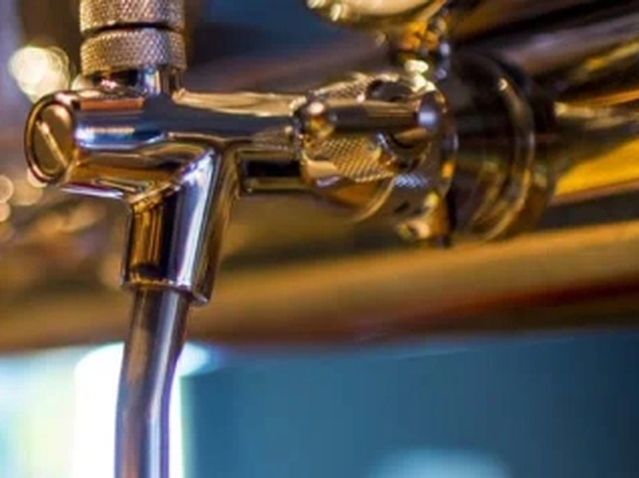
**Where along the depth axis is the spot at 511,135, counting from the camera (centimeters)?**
67.0

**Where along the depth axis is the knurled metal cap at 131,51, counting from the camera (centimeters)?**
63.8

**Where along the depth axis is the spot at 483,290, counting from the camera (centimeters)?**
72.8

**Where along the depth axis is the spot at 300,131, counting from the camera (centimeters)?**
63.1

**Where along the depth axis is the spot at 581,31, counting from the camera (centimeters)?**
67.0

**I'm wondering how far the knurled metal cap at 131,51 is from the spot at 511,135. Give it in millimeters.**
102

